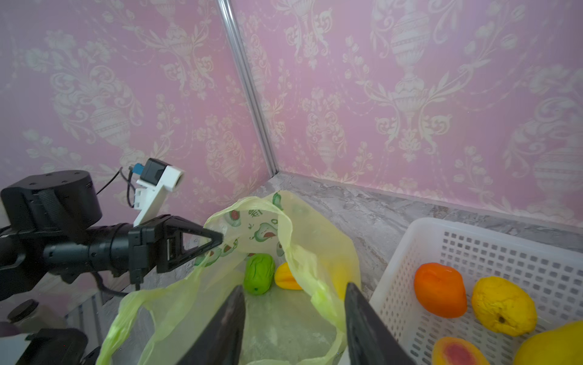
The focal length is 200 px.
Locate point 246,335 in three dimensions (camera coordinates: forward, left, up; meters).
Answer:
(0.395, 0.090, -0.285)

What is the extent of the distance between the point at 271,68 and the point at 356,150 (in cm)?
42.2

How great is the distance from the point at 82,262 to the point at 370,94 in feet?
2.16

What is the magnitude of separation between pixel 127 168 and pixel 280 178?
21.17 inches

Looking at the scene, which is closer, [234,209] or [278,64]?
[234,209]

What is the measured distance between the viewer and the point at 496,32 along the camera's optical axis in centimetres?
37.6

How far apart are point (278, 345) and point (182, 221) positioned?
0.879 feet

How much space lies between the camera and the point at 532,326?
0.891 feet

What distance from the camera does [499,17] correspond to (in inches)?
14.37

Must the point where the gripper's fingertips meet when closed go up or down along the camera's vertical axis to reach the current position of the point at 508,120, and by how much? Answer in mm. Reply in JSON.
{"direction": "up", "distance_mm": 160}

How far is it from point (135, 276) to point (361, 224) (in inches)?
19.38

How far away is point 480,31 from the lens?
0.39m

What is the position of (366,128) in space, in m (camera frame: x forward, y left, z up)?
(0.625, -0.225, 0.141)

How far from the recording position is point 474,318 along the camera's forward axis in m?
0.33

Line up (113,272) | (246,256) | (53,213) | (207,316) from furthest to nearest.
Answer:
(246,256)
(207,316)
(113,272)
(53,213)

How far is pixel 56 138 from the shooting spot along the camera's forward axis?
498mm

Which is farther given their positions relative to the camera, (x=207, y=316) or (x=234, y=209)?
(x=207, y=316)

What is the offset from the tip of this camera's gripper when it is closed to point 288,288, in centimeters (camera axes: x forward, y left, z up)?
(35.1, 0.9, -17.6)

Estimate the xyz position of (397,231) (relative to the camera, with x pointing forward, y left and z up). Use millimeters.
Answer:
(514, -262, -126)

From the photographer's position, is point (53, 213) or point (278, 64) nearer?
point (53, 213)

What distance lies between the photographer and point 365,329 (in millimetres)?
68

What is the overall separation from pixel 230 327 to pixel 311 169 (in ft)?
2.65

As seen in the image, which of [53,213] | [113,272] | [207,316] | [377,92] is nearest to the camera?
[53,213]

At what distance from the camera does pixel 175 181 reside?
0.29 metres

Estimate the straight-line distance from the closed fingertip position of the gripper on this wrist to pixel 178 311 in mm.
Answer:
252

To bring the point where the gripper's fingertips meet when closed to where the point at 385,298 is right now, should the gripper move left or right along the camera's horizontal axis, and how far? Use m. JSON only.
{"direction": "right", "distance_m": 0.139}

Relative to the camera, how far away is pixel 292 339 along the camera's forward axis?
369mm
